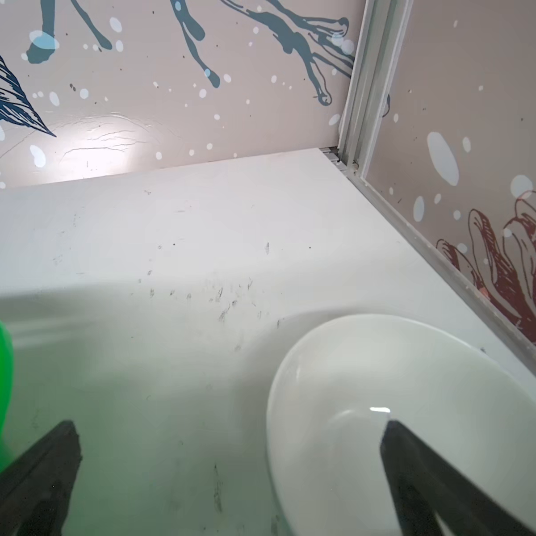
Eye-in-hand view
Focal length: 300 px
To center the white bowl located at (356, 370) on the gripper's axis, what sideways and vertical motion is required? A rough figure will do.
Right 0.08 meters, down 0.05 meters.

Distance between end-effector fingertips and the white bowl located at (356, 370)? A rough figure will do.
0.12 meters.

